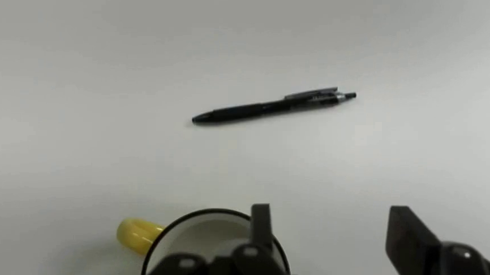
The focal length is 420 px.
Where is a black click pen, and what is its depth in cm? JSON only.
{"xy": [266, 110], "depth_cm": 35.0}
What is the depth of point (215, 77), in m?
0.35
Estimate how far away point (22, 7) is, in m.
0.35
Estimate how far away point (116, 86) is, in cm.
34.8
